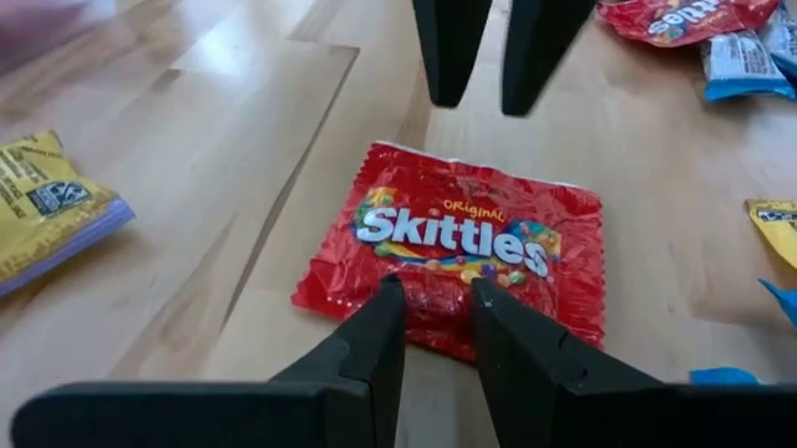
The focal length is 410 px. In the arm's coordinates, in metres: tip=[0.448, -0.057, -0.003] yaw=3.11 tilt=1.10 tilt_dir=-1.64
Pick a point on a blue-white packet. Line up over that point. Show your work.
Blue-white packet: at (742, 74)
Where the gripper would land: (439, 298)
Offset right in the picture ≈ 0.148 m
Offset up in the picture ≈ 0.120 m
Picture right, in the arm's axes = (cos(yaw), sin(yaw)) = (cos(3.11), sin(3.11)) = (-1.000, 0.032)
Picture up, in the arm's axes = (-sin(yaw), cos(yaw)) = (-0.032, -1.000)
Move = offset right × picture right + offset up × picture up = 0.148 × (-1.000, 0.032) + 0.120 × (-0.032, -1.000) = (-0.152, -0.115) m
Target = tip + move = (0.448, -0.057) + (-0.152, -0.115) = (0.296, -0.172) m
Distance to move = √((-0.152)² + (-0.115)²) = 0.191 m
Lined up to begin with (within 0.02 m)? 0.191 ≥ 0.02, so no
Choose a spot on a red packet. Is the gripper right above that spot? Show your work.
Red packet: at (443, 223)
Where the gripper would land: (439, 298)
Offset right in the picture ≈ 0.002 m
Offset up in the picture ≈ 0.025 m
Picture right, in the arm's axes = (cos(yaw), sin(yaw)) = (cos(3.11), sin(3.11)) = (-1.000, 0.032)
Picture up, in the arm's axes = (-sin(yaw), cos(yaw)) = (-0.032, -1.000)
Move = offset right × picture right + offset up × picture up = 0.002 × (-1.000, 0.032) + 0.025 × (-0.032, -1.000) = (-0.003, -0.025) m
Target = tip + move = (0.448, -0.057) + (-0.003, -0.025) = (0.445, -0.082) m
Distance to move = √((-0.003)² + (-0.025)²) = 0.025 m
Lined up (within 0.02 m)? 0.025 ≥ 0.02, so no
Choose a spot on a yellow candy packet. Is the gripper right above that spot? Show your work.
Yellow candy packet: at (62, 212)
Where the gripper would land: (439, 298)
Offset right in the picture ≈ -0.108 m
Offset up in the picture ≈ 0.020 m
Picture right, in the arm's axes = (cos(yaw), sin(yaw)) = (cos(3.11), sin(3.11)) = (-1.000, 0.032)
Picture up, in the arm's axes = (-sin(yaw), cos(yaw)) = (-0.032, -1.000)
Move = offset right × picture right + offset up × picture up = -0.108 × (-1.000, 0.032) + 0.020 × (-0.032, -1.000) = (0.107, -0.023) m
Target = tip + move = (0.448, -0.057) + (0.107, -0.023) = (0.555, -0.080) m
Distance to move = √(0.107² + (-0.023)²) = 0.109 m
Lined up (within 0.02 m)? 0.109 ≥ 0.02, so no
